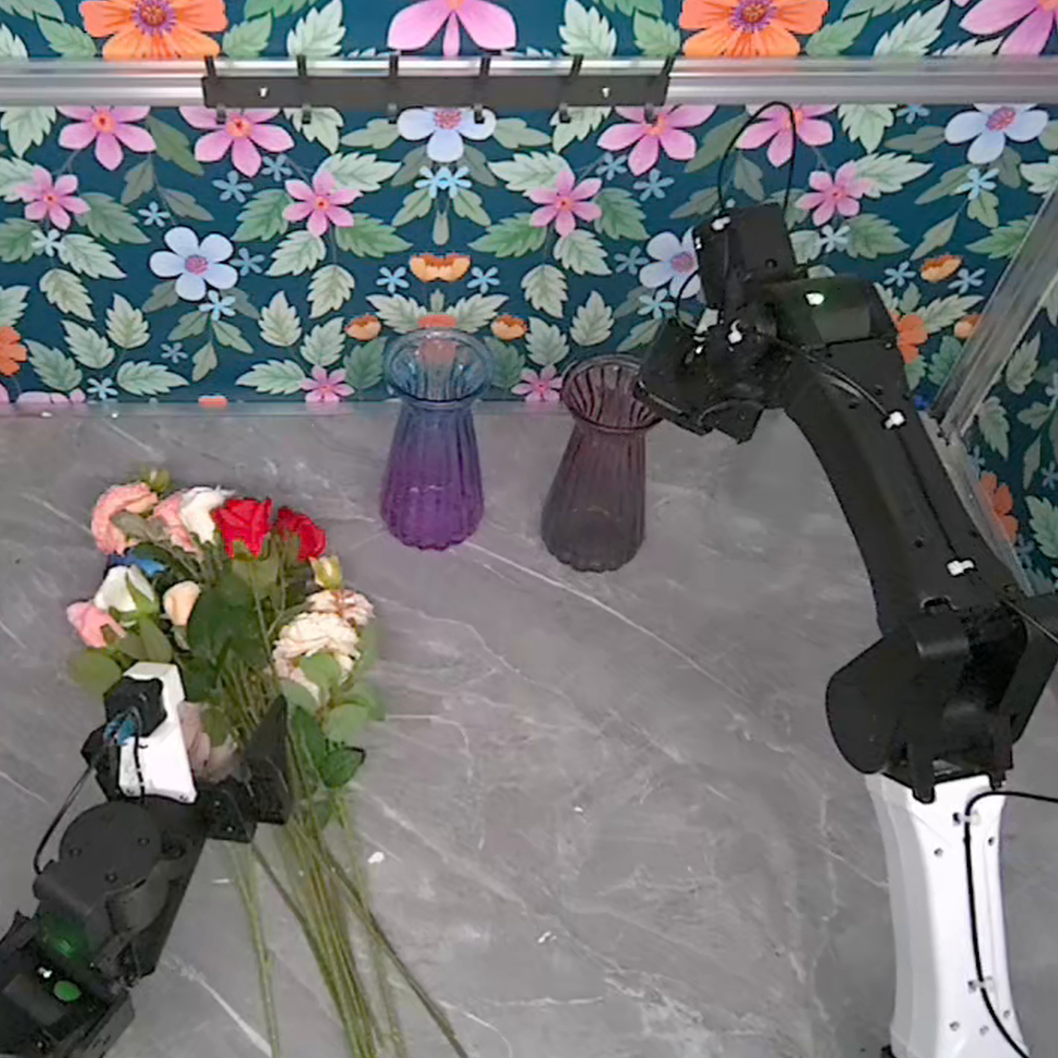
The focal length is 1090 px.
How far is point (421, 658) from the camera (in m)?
1.027
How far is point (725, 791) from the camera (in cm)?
93.9
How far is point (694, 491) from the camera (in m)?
1.147
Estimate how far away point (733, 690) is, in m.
1.002
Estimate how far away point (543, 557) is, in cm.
108.2
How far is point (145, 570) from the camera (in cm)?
102.2
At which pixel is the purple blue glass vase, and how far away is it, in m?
(432, 442), 0.970 m
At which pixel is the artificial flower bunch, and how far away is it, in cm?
(233, 606), 96.7 cm
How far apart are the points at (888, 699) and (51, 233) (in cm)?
85.8
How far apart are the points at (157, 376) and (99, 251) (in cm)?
17.0
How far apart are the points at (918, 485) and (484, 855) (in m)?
0.467
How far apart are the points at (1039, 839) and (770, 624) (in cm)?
28.0
